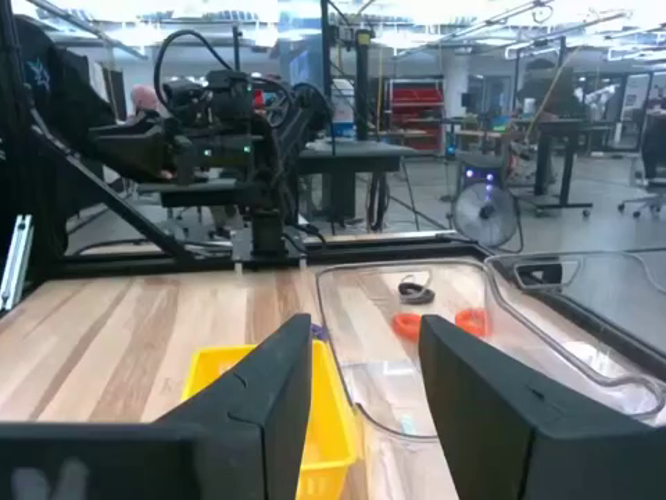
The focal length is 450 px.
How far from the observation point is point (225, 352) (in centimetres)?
39.4

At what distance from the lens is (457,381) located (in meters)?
0.082

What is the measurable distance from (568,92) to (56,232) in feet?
15.057

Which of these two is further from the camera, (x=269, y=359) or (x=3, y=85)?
(x=3, y=85)

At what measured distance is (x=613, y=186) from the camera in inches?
174.16

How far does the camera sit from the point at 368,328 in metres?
0.549

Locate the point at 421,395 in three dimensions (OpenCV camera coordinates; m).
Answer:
(0.081, 0.135, 0.418)

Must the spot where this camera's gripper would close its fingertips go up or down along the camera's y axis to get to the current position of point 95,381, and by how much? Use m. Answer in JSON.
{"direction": "down", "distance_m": 0.111}

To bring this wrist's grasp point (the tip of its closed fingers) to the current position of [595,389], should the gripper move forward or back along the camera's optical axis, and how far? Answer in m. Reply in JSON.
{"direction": "forward", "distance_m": 0.315}

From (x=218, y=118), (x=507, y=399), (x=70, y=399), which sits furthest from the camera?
(x=218, y=118)

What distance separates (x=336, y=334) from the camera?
0.537 m

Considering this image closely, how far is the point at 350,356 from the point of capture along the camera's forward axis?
0.487 m

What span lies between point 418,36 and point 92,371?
4376 millimetres

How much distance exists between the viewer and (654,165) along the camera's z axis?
4.335 meters

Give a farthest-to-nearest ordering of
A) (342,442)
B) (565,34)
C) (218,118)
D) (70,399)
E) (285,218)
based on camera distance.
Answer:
(565,34)
(285,218)
(218,118)
(70,399)
(342,442)

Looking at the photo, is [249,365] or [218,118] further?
[218,118]

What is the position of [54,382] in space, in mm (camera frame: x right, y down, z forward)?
(-277, 132, 437)

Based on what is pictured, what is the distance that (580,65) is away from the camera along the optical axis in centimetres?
414.3

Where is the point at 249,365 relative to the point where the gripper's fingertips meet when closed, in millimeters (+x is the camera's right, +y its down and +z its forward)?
(-23, 0, -32)

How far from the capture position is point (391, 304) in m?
0.617

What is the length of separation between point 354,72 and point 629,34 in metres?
3.784

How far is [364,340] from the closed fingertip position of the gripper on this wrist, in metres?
0.418

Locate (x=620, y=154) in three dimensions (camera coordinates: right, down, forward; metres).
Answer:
(2.739, -0.904, 4.317)

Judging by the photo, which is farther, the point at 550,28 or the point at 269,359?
the point at 550,28

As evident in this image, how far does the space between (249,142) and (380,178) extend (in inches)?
38.16

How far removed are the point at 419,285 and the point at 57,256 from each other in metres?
0.576

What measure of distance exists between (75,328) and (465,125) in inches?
166.90
